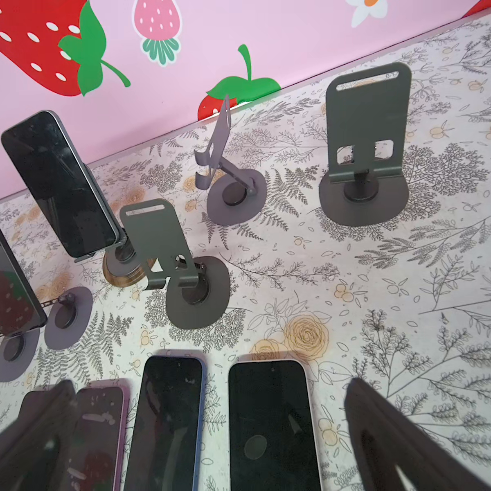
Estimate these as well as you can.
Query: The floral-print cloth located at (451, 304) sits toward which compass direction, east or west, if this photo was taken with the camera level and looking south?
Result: west
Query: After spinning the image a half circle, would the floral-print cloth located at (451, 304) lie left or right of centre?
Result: left
